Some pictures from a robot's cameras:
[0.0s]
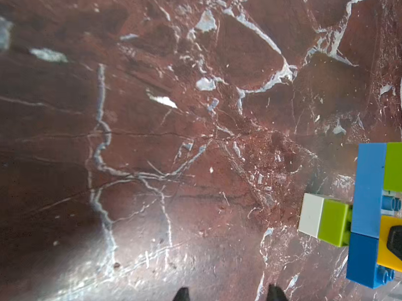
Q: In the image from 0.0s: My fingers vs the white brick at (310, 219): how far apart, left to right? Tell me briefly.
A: My estimate is 3 inches right.
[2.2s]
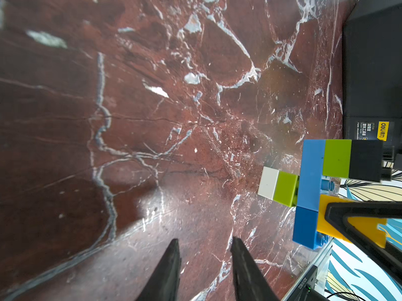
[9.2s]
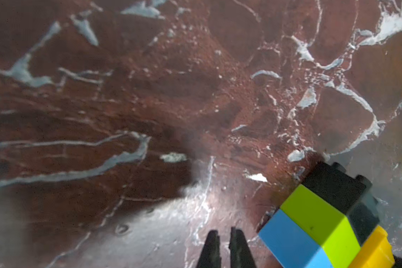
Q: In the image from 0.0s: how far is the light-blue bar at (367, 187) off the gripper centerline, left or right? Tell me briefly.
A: Roughly 4 inches right.
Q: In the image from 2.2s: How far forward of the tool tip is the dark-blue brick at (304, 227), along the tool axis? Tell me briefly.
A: Estimated 2 inches.
